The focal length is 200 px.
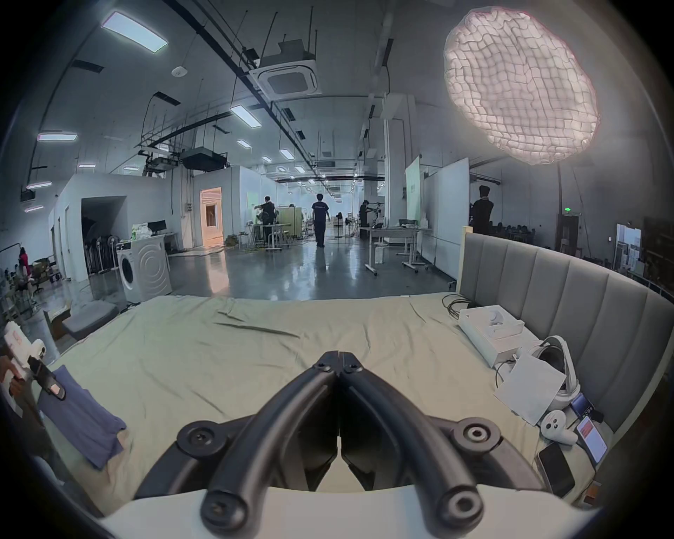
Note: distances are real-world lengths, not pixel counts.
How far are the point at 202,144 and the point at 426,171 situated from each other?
7.144 metres

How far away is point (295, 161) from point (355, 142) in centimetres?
243.6

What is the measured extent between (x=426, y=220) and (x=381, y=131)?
452.4 centimetres

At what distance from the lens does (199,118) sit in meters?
3.797

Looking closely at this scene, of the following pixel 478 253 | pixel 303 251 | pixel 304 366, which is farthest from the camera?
pixel 303 251

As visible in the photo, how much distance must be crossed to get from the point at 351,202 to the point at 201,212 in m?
5.726

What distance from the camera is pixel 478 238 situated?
835 mm

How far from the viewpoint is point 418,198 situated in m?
3.570

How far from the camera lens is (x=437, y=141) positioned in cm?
545.7

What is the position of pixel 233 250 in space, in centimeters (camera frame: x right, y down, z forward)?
(-322.8, -59.4, 568.3)

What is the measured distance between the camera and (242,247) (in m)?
6.020

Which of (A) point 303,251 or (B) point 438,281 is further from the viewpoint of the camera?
(A) point 303,251

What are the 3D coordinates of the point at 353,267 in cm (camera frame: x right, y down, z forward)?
(30.4, -4.1, 363.8)

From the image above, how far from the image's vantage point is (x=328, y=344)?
65.0 cm

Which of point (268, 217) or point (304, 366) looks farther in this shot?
point (268, 217)

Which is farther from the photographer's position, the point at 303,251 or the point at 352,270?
the point at 303,251

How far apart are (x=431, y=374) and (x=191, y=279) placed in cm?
393.9

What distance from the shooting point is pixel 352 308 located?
929mm

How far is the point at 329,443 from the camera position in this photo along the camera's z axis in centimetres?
7.7

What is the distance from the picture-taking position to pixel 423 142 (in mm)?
5481

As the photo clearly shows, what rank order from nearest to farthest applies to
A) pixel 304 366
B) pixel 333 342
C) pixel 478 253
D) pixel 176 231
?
pixel 304 366 < pixel 333 342 < pixel 478 253 < pixel 176 231

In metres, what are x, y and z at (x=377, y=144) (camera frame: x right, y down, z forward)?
(1.467, -4.501, 6.187)

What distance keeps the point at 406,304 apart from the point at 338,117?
23.645 feet
